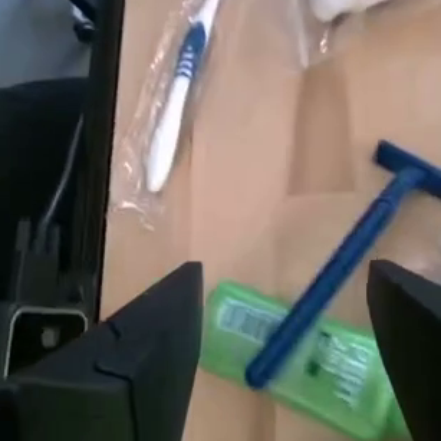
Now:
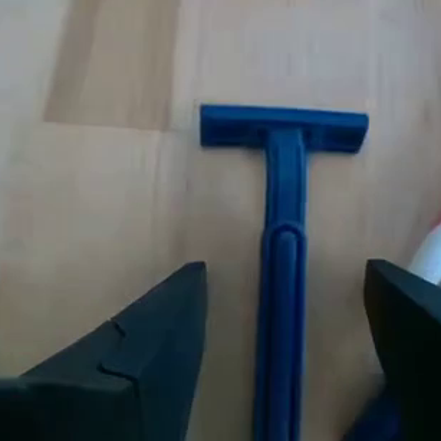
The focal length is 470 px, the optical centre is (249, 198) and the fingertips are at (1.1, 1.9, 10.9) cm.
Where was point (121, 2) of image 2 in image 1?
[318, 122]
